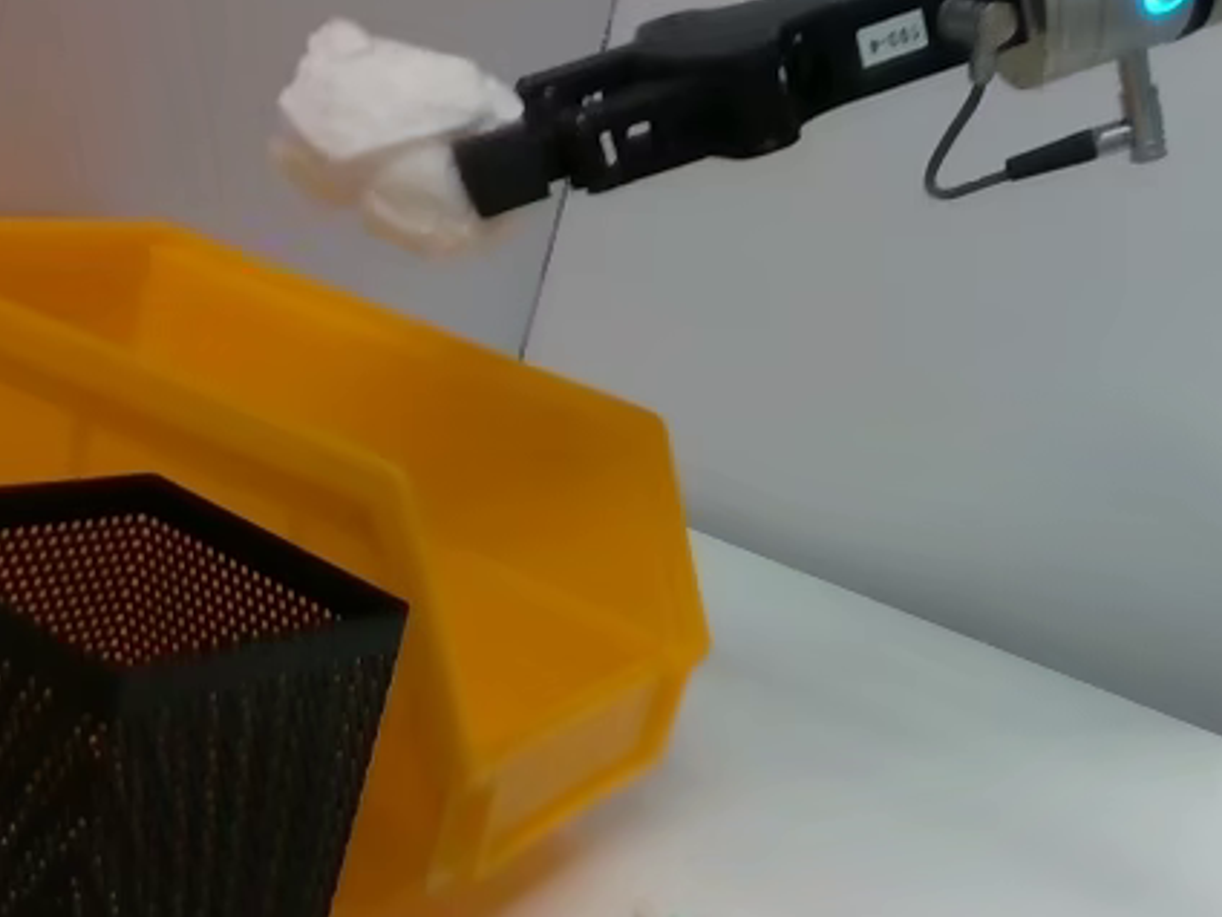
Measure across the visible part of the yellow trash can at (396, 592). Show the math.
Actual size ≈ 23.5 cm
Endpoints: (39, 219), (595, 800)
Apparent size = √((595 - 39)² + (800 - 219)²) = 804 px
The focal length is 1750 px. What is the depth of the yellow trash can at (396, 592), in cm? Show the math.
Distance = focal length × actual size / apparent size = 1750 × 23.5 / 804 = 51.2 cm
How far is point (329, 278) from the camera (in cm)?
70.8
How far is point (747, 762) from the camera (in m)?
0.61
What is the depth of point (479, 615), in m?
0.53
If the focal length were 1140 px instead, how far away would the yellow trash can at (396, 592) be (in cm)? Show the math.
Distance = focal length × actual size / apparent size = 1140 × 23.5 / 804 = 33.3 cm
